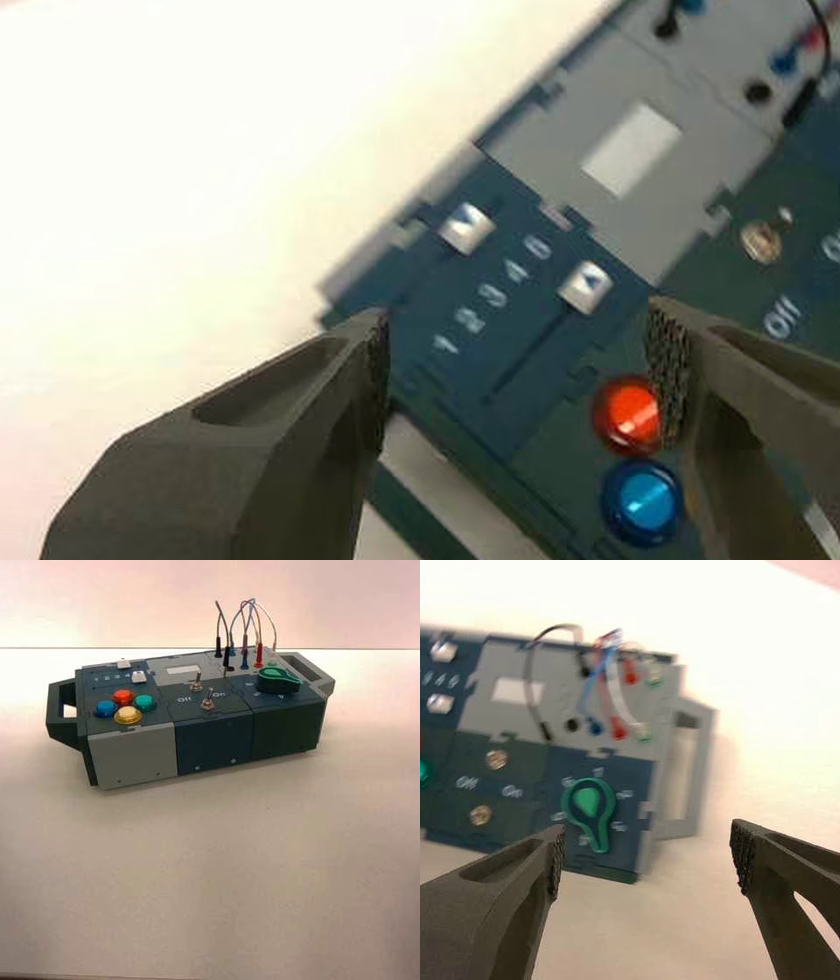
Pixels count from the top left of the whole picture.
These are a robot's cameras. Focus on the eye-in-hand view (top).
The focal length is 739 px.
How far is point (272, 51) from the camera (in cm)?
48.1
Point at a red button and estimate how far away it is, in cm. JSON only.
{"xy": [628, 415], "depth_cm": 29.2}
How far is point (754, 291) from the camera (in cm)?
32.3
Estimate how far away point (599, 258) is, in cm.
32.8
